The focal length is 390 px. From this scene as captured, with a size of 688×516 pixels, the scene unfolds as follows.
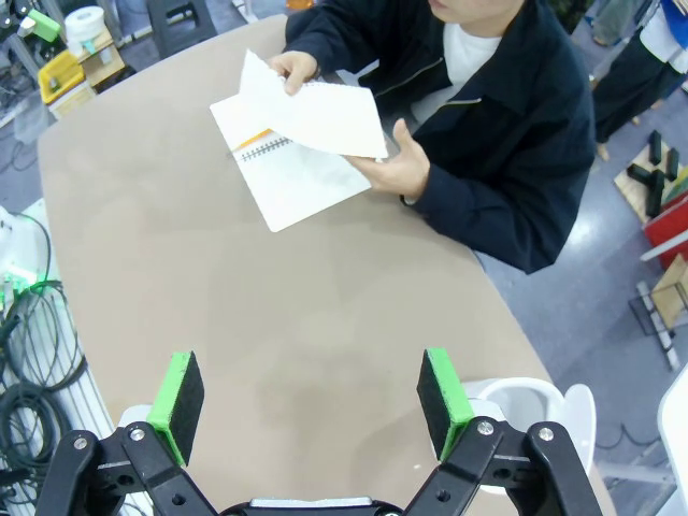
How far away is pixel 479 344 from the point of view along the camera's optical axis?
0.53 m

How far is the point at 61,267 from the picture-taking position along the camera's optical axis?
20.67 inches

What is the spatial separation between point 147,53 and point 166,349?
1.98 meters

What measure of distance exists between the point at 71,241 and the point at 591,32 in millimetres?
3273

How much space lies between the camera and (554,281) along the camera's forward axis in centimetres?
154.0

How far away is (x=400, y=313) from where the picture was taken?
54.0 cm

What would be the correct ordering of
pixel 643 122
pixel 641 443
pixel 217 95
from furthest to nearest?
pixel 643 122, pixel 641 443, pixel 217 95

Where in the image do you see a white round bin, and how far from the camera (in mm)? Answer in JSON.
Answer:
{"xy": [527, 403], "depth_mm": 453}

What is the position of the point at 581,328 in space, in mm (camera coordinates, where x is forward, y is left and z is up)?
(1487, -1036, -269)

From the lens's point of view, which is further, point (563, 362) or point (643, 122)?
point (643, 122)

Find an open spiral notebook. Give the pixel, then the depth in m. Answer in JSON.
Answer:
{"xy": [291, 177], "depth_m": 0.592}

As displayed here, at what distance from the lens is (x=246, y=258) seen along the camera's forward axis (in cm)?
55.0

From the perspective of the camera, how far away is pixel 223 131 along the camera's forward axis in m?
0.61

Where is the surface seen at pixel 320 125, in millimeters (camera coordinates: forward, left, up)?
(486, 32, 185)

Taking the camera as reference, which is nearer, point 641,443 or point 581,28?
point 641,443

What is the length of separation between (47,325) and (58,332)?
0.108ft

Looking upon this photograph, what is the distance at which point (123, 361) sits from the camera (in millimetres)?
491

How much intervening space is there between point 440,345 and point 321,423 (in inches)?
7.65

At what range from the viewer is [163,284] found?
530 mm
